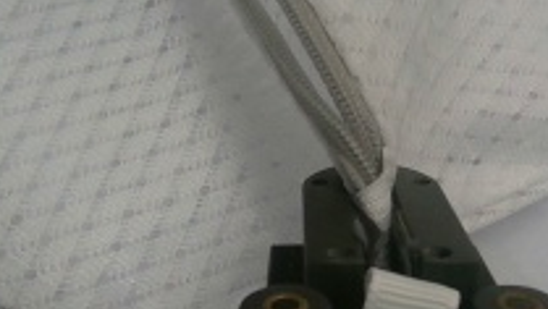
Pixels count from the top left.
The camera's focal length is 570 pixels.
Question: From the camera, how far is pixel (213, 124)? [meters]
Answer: Roughly 0.127 meters.

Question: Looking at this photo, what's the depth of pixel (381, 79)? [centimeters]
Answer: Roughly 13.7 centimeters.

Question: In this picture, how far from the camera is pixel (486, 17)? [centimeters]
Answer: Roughly 16.1 centimeters.

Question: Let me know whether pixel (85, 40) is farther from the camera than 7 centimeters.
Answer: Yes.

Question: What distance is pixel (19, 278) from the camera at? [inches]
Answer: Roughly 4.8 inches.

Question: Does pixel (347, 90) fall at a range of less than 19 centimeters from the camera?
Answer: Yes.

